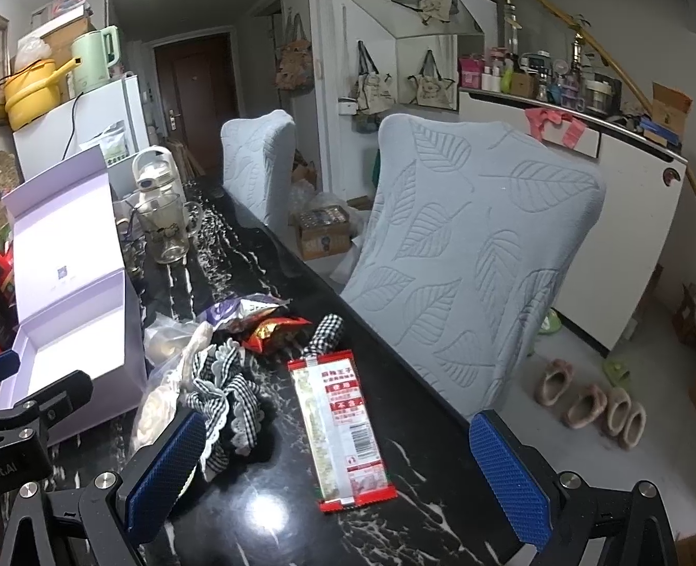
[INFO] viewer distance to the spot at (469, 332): 49.2 cm
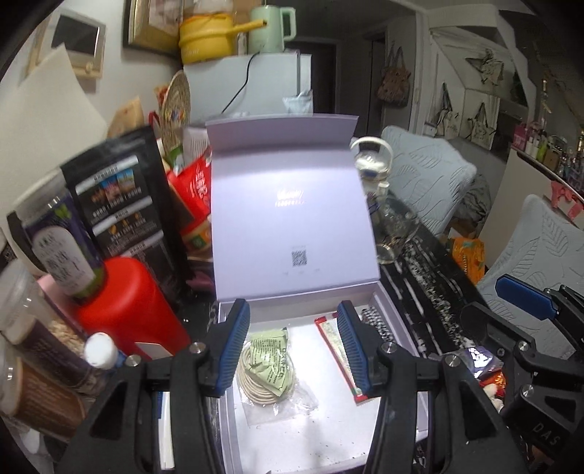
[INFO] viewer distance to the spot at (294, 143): 32.6 cm
